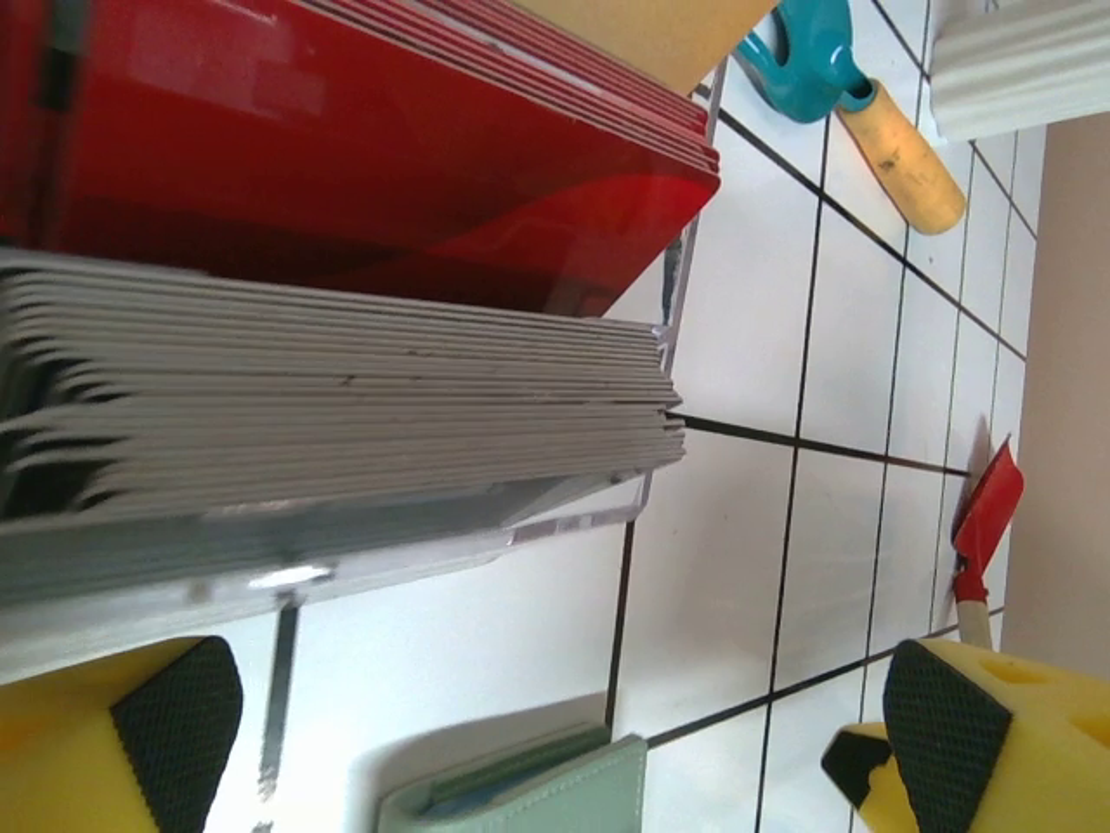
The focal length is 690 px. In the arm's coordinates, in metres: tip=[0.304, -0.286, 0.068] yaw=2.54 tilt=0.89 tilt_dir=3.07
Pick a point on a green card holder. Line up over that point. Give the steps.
Green card holder: at (561, 781)
Where the gripper would land: (339, 583)
Offset right in the image ≈ 0.050 m
Offset up in the image ≈ -0.058 m
Image right, in the arm's axes = (cos(yaw), sin(yaw)) = (cos(2.54), sin(2.54)) = (-0.824, 0.566)
Image up, in the arm's axes = (-sin(yaw), cos(yaw)) = (-0.566, -0.824)
Move = offset right × image right + offset up × image up = 0.050 × (-0.824, 0.566) + (-0.058) × (-0.566, -0.824) = (-0.008, 0.076) m
Goal = tip + move = (0.304, -0.286) + (-0.008, 0.076) = (0.296, -0.210) m
Distance to move = √((-0.008)² + 0.076²) = 0.076 m
Lined up already (within 0.02 m)? 0.076 ≥ 0.02, so no
